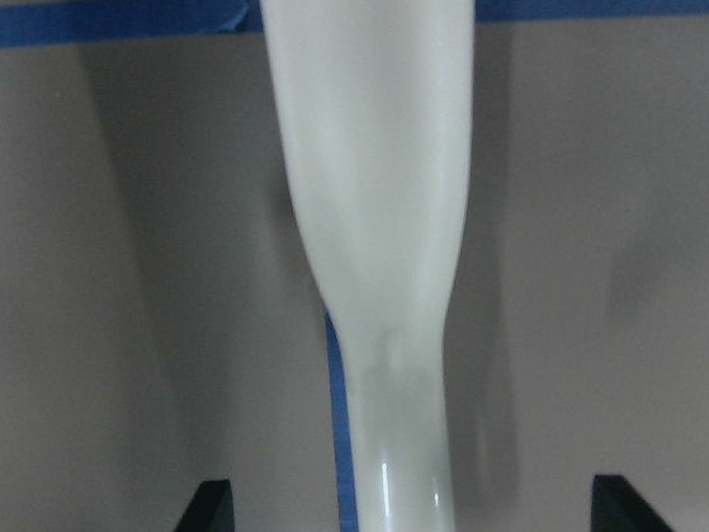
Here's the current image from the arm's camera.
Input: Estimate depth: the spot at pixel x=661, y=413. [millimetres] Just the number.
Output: 210
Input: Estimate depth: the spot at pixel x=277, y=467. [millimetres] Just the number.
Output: 216
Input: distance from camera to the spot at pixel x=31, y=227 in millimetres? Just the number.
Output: 175
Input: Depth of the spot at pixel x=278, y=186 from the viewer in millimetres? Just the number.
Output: 172
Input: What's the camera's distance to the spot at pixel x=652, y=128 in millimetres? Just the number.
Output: 167
